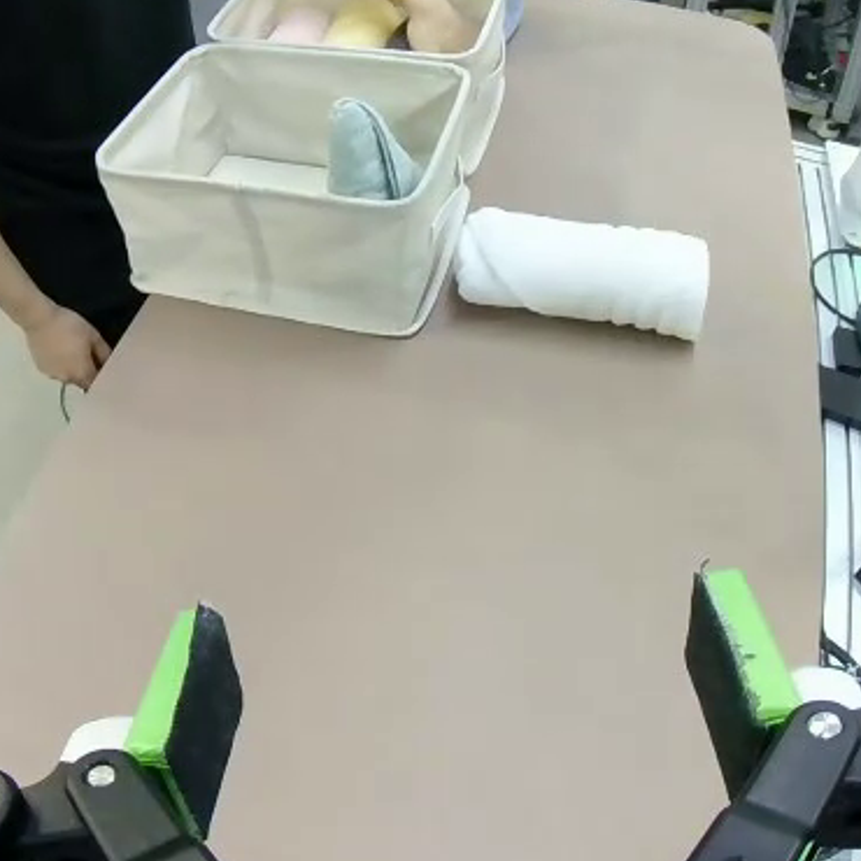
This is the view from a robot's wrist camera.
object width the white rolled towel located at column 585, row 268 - 0.079 meters.
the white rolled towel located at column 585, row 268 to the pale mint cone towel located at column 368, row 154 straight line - 0.198 meters.
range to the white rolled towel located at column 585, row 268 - 0.659 meters.
